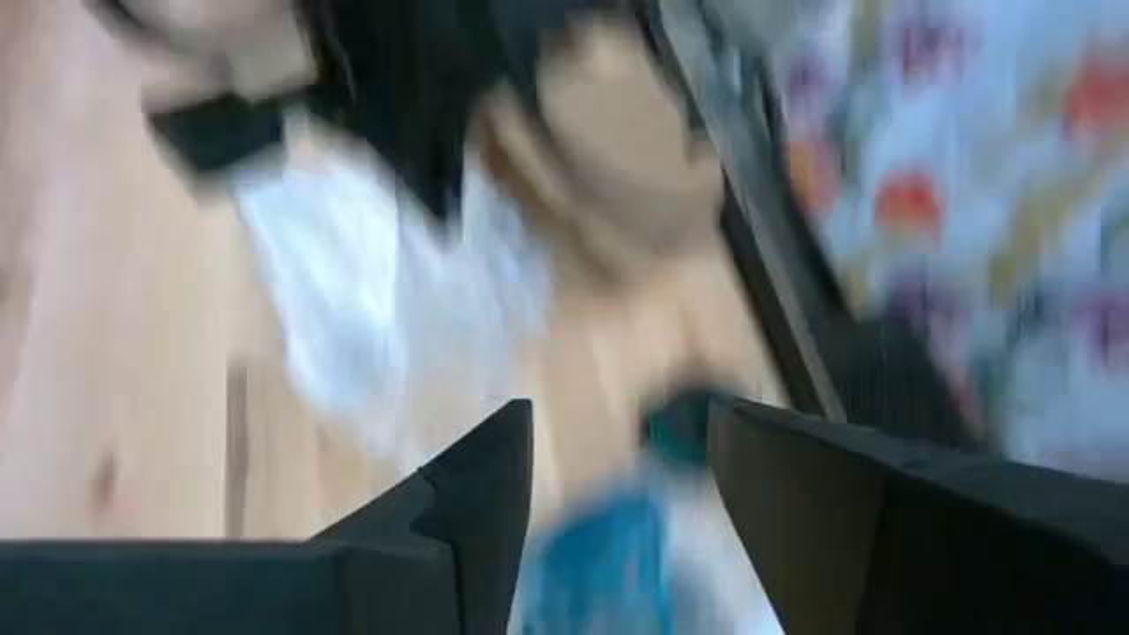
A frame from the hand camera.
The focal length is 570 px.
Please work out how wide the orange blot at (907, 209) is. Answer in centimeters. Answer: Around 12.0 centimeters across.
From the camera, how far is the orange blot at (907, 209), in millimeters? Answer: Roughly 1173 millimeters.
